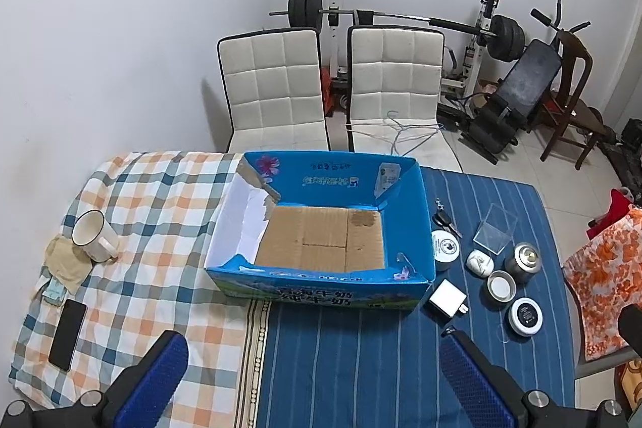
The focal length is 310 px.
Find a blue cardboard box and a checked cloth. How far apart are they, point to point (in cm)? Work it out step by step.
Blue cardboard box: at (311, 228), depth ≈ 59.5 cm
Checked cloth: at (159, 200), depth ≈ 65.4 cm
Offset in the image plane ≈ 35.9 cm
Depth offset = 65.4 - 59.5 = 5.9 cm
Total distance = √(offset in the image plane² + depth offset²) = √(35.9² + 5.9²) = 36.4 cm
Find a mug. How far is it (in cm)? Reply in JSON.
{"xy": [92, 232], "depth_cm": 56.1}
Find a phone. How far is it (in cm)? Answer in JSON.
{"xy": [72, 314], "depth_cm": 51.0}
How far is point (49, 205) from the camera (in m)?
0.538
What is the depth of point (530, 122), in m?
1.760
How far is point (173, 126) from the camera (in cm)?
104.4
